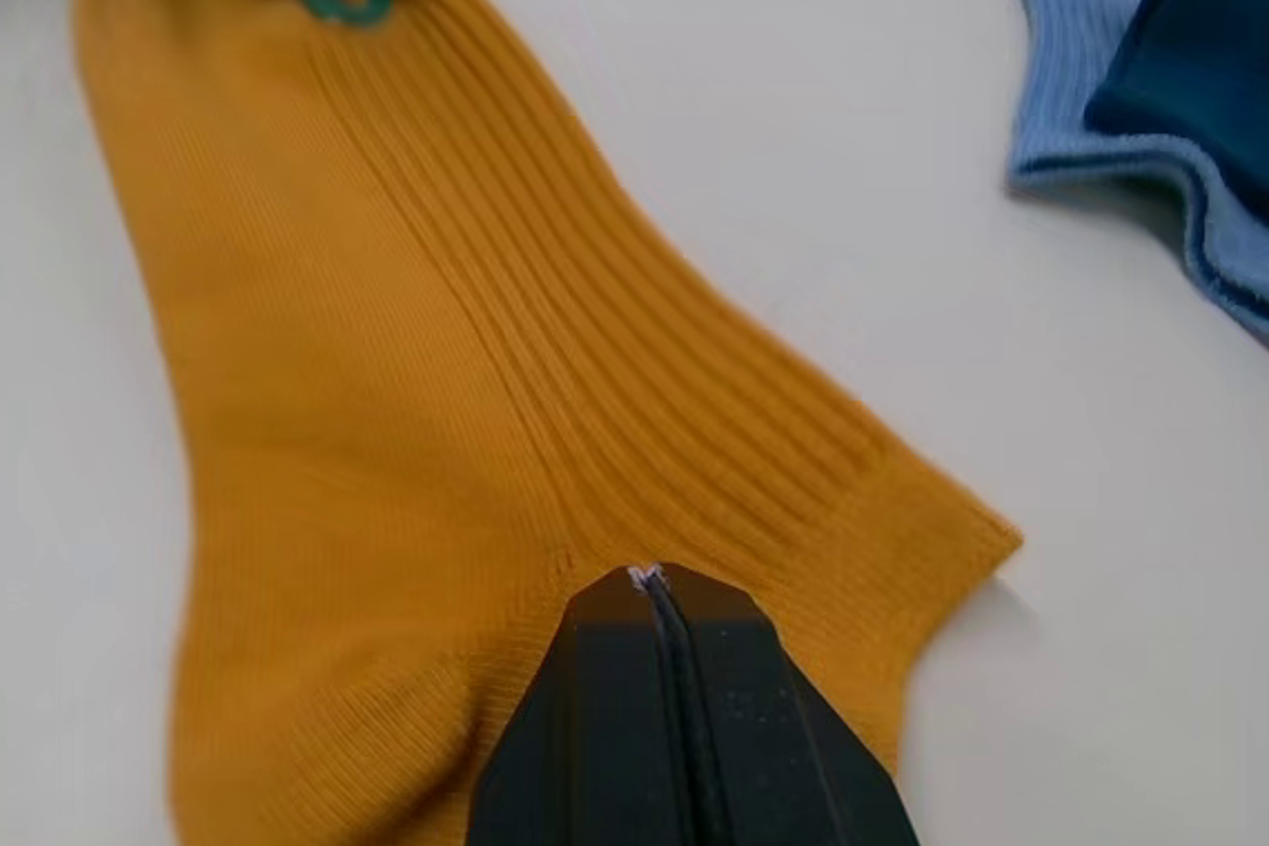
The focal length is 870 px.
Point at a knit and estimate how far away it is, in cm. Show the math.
Pixel: (466, 395)
Opposite edges: (193, 514), (885, 429)
Span in pixels = √((885 − 193)² + (514 − 429)²) = 697 px
Actual span ≈ 8.8 cm
Depth = focal length × actual span ÷ span in pixels = 870 × 8.8 ÷ 697 = 11.0 cm
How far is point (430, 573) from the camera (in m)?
0.104
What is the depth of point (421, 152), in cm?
14.6
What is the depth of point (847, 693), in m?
0.098
